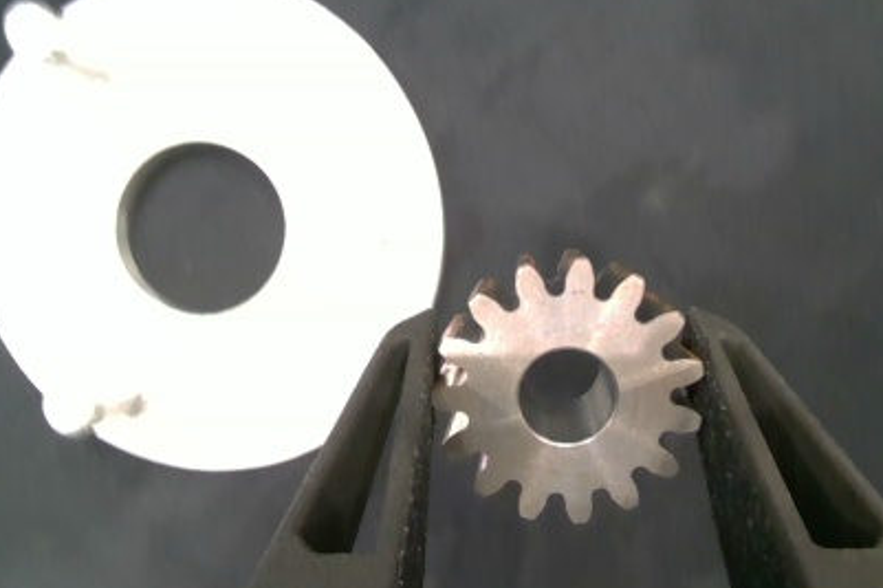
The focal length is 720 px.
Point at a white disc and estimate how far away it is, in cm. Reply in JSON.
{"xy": [190, 56], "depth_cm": 20.1}
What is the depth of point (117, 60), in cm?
20.2
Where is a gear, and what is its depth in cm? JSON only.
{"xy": [606, 377], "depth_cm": 11.1}
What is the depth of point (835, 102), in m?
0.198
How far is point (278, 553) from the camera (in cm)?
7.5
